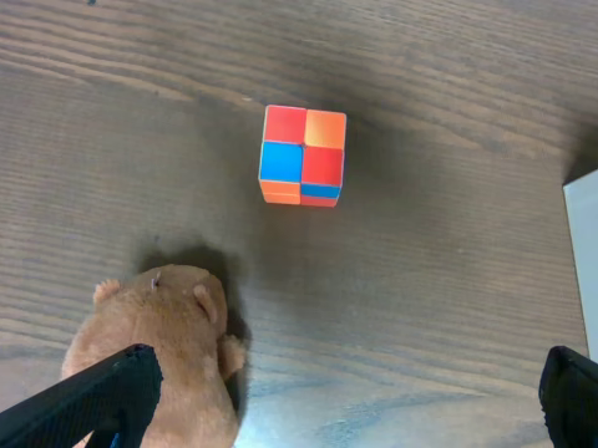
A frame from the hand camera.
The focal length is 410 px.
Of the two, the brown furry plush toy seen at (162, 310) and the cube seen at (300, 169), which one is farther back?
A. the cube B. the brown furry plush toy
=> A
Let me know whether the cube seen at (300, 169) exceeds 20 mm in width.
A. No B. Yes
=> B
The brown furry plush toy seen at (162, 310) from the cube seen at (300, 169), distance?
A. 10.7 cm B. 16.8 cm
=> A
